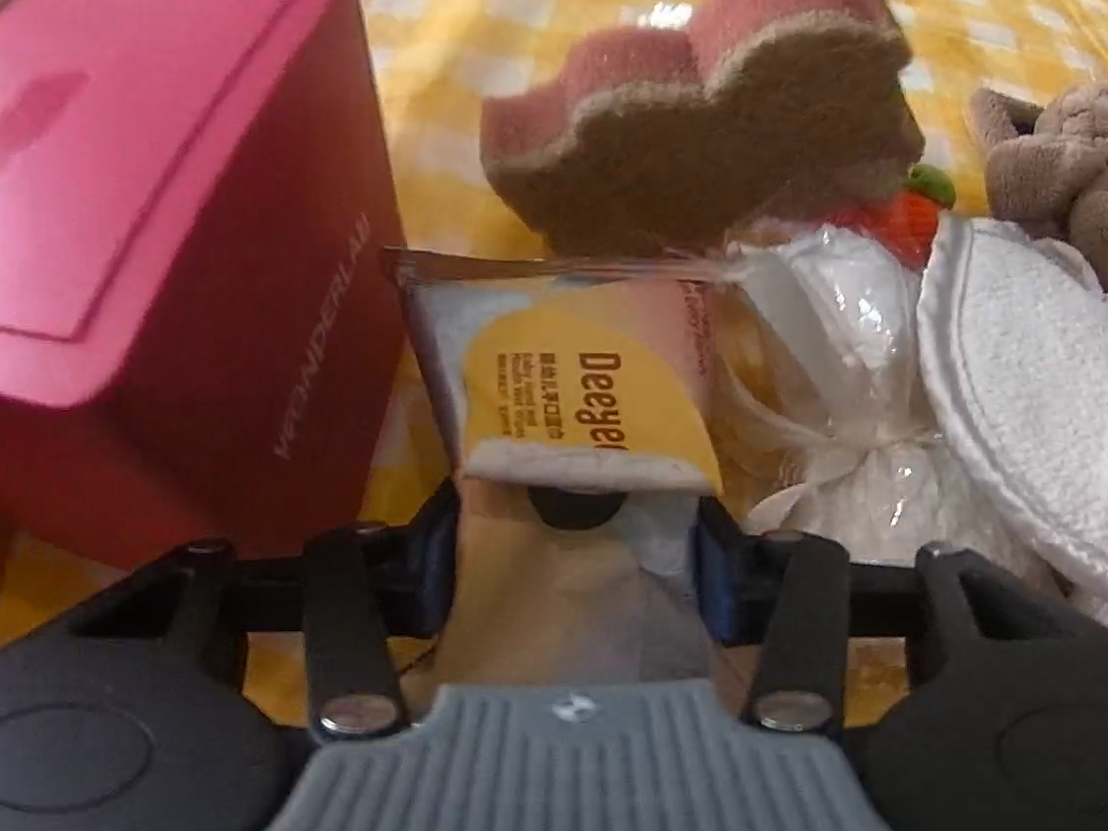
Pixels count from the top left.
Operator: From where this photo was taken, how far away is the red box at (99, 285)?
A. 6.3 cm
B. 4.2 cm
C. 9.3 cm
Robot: C. 9.3 cm
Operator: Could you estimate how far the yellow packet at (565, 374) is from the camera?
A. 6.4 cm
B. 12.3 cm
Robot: B. 12.3 cm
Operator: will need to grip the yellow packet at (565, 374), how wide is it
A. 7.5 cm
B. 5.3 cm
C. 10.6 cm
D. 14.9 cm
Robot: B. 5.3 cm
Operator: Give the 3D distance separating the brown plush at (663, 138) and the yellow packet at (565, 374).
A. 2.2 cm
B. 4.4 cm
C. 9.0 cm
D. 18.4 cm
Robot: C. 9.0 cm
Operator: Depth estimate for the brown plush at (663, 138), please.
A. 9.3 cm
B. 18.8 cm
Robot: B. 18.8 cm
